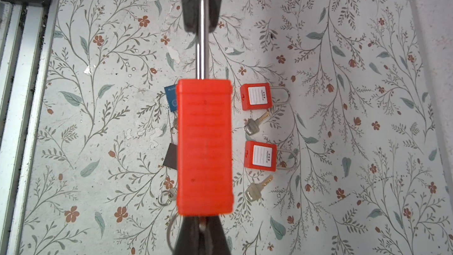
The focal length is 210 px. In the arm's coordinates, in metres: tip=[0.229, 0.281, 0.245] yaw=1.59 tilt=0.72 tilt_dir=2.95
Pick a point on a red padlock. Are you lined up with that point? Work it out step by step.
Red padlock: at (257, 96)
Where the gripper would land if it went straight down: (171, 175)
Offset right in the picture: about 0.134 m
Offset up in the picture: about 0.112 m
Picture right, in the arm's axes = (cos(yaw), sin(yaw)) = (cos(1.59), sin(1.59)) = (-0.019, 1.000)
Picture up, in the arm's axes = (-sin(yaw), cos(yaw)) = (-1.000, -0.019)
Move = offset right * picture right + offset up * picture up = 0.134 * (-0.019, 1.000) + 0.112 * (-1.000, -0.019) = (-0.115, 0.132) m
Goal = tip + move = (0.229, 0.281) + (-0.115, 0.132) = (0.114, 0.413) m
Length of the move = sqrt((-0.115)^2 + 0.132^2) = 0.175 m
Lined up (within 0.02 m)? 0.175 >= 0.02, so no
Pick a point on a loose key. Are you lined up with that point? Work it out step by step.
Loose key: at (254, 122)
Where the gripper would land if it went straight down: (171, 175)
Offset right in the picture: about 0.134 m
Offset up in the picture: about 0.075 m
Picture right, in the arm's axes = (cos(yaw), sin(yaw)) = (cos(1.59), sin(1.59)) = (-0.019, 1.000)
Picture up, in the arm's axes = (-sin(yaw), cos(yaw)) = (-1.000, -0.019)
Move = offset right * picture right + offset up * picture up = 0.134 * (-0.019, 1.000) + 0.075 * (-1.000, -0.019) = (-0.078, 0.133) m
Goal = tip + move = (0.229, 0.281) + (-0.078, 0.133) = (0.151, 0.414) m
Length of the move = sqrt((-0.078)^2 + 0.133^2) = 0.154 m
Lined up (within 0.02 m)? 0.154 >= 0.02, so no
